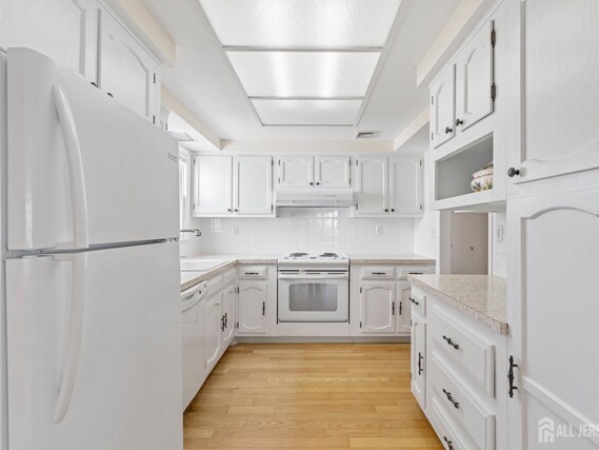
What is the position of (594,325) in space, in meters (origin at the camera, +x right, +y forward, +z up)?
(0.72, 0.76, -0.24)

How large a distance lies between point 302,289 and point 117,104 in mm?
2751

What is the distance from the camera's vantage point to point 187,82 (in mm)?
2263

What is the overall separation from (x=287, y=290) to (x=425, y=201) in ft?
6.12

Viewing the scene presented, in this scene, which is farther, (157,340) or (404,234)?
(404,234)

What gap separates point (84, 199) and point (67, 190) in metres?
0.05

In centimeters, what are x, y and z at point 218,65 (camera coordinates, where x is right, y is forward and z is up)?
(-50, 202, 98)

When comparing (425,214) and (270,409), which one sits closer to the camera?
(270,409)

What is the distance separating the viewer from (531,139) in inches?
39.9

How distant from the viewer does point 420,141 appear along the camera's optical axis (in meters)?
3.27

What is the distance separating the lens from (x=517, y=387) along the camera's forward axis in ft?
3.48

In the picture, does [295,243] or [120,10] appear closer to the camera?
[120,10]

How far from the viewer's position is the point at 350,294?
343 cm

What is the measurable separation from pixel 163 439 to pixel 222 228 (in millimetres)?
3012

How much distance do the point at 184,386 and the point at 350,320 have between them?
73.4 inches

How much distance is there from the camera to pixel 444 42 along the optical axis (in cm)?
162

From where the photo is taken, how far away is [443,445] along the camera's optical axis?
169 centimetres

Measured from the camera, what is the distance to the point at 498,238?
2.10 meters

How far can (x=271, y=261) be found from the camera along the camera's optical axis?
11.3 ft

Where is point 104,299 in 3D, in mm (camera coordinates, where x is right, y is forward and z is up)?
(-510, 874, -197)

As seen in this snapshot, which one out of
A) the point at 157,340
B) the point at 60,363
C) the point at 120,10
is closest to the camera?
the point at 60,363

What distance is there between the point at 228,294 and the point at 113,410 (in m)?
2.29

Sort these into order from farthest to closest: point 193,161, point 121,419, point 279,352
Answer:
point 193,161 > point 279,352 > point 121,419
